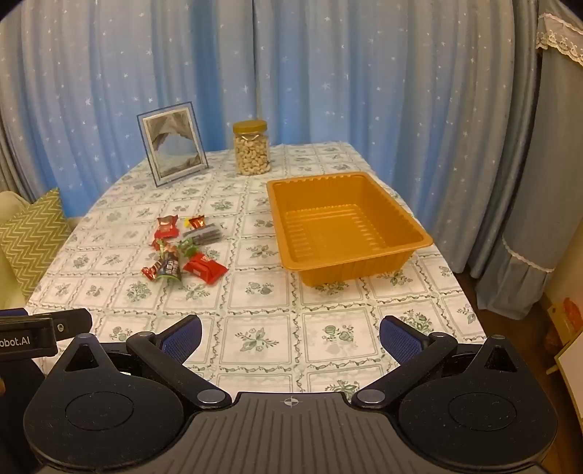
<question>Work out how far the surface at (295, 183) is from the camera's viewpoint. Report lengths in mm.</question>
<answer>534 millimetres</answer>
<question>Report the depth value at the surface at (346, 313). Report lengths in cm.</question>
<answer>34.8 centimetres</answer>
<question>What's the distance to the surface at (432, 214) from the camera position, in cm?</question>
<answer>128.7 centimetres</answer>
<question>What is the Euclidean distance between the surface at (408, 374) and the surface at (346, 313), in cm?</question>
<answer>29.0 centimetres</answer>
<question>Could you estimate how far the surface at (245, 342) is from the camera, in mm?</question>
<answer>319 millimetres</answer>
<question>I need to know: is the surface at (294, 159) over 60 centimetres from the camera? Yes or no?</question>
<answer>yes</answer>
